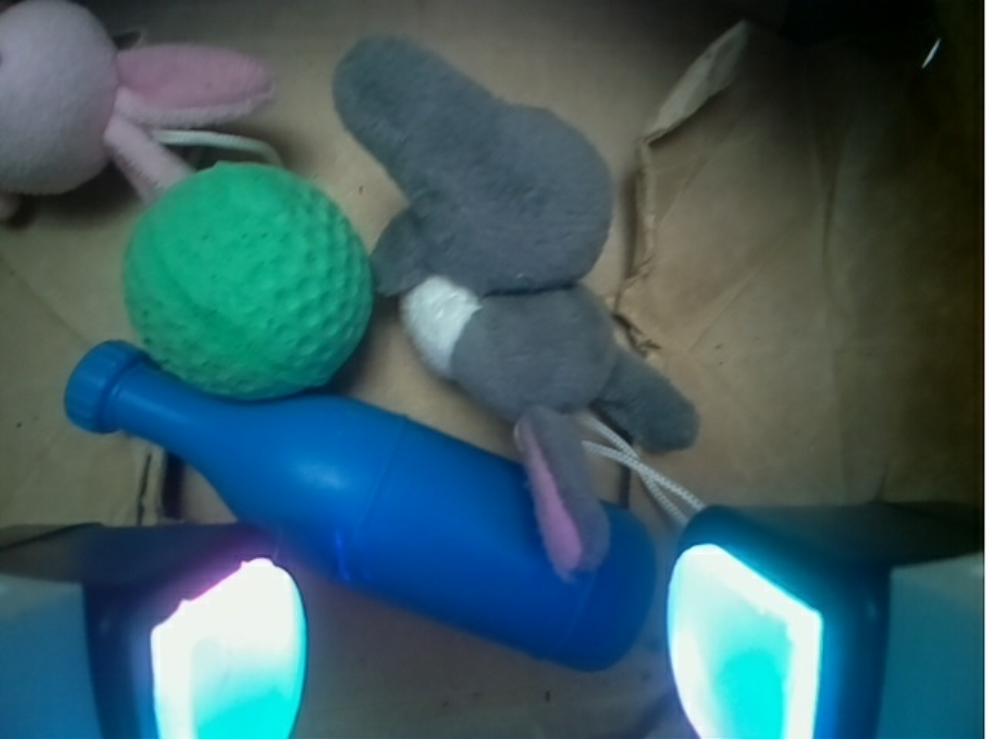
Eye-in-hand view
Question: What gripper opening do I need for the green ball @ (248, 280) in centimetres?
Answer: 4.1

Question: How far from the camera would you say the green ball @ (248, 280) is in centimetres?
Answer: 7.6

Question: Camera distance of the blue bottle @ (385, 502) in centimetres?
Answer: 8.4

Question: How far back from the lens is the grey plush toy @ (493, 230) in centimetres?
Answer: 8.3

